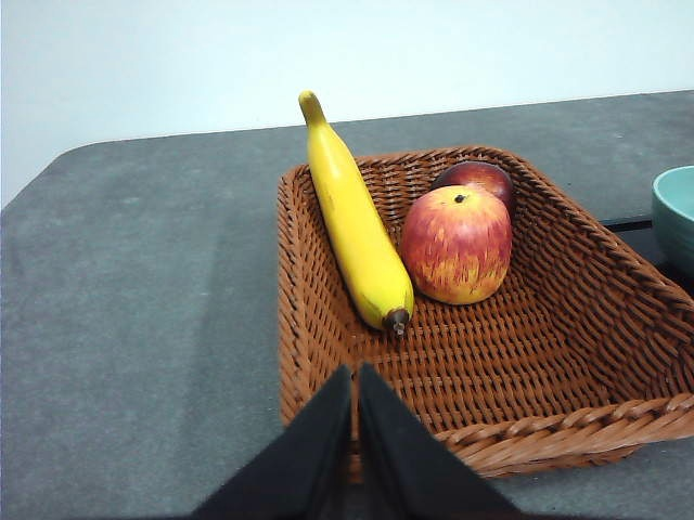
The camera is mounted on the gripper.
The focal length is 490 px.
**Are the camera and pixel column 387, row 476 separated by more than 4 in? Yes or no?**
no

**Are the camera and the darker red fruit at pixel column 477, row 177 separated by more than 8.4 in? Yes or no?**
yes

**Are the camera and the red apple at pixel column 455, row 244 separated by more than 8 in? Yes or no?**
yes

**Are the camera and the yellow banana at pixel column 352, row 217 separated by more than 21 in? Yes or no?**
no

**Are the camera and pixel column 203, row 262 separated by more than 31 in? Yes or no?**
no

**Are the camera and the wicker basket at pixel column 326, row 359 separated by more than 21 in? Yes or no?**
no

